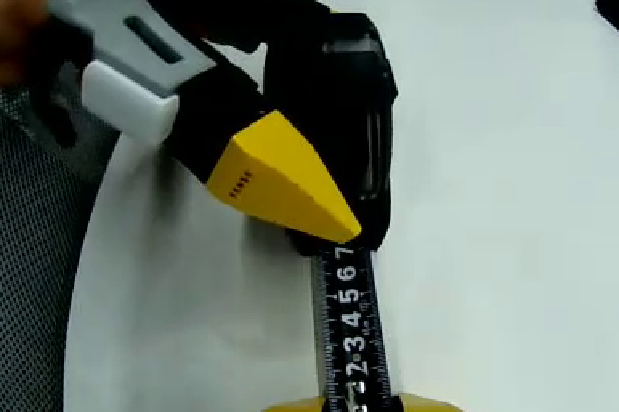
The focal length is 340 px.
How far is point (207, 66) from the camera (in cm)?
8.5
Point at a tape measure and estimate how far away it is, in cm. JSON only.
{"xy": [350, 340], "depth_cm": 12.2}
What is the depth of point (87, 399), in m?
0.12
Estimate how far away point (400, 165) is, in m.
0.17
